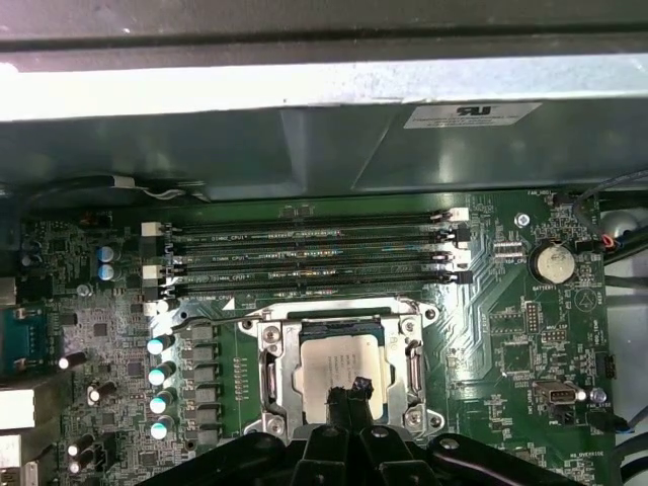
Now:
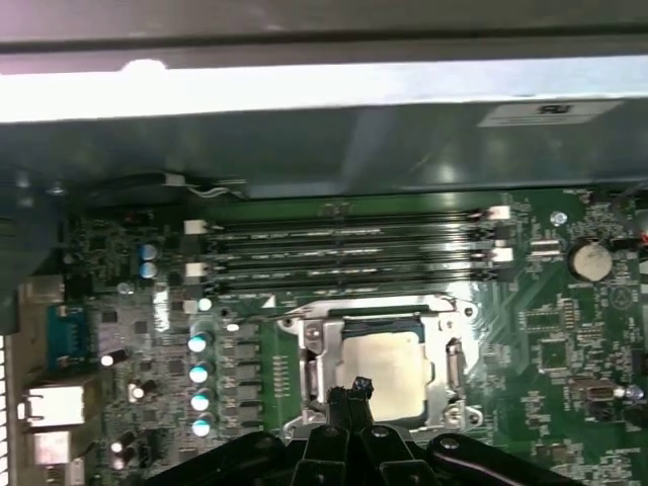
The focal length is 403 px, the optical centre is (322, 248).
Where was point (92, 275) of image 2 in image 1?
[52, 277]
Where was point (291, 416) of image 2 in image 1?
[250, 419]
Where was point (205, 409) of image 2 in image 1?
[163, 412]
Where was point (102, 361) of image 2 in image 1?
[60, 364]
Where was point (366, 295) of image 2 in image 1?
[326, 297]
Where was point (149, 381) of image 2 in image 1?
[108, 383]
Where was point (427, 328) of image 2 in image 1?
[387, 331]
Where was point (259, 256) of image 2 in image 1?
[219, 258]
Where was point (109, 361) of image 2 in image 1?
[65, 364]
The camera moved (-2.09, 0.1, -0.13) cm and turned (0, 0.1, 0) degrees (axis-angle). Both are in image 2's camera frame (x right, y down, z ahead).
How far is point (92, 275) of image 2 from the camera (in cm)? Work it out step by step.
Match in image 1: (52, 277)
Lens distortion: small
Without the rotation = (52, 277) rotated by (0, -0.1, 0) degrees = (51, 277)
Disparity in x = 51 - 92 = -41 px
Pixels from centre = 51 - 322 = -271 px
Depth = (focal length * move right - pixels from centre * move ahead) / disparity = (403 * (-2.09) - (-271) * (-0.13)) / (-41) = (-842.27 - 35.23) / (-41) = -877.5 / (-41) = 21.4 cm
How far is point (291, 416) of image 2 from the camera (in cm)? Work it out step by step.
Match in image 1: (250, 419)
Lens distortion: small
Without the rotation = (250, 419) rotated by (0, -0.1, 0) degrees = (249, 419)
Disparity in x = 249 - 291 = -42 px
Pixels from centre = 249 - 322 = -73 px
Depth = (focal length * move right - pixels from centre * move ahead) / disparity = (403 * (-2.09) - (-73) * (-0.13)) / (-42) = (-842.27 - 9.49) / (-42) = -851.76 / (-42) = 20.3 cm
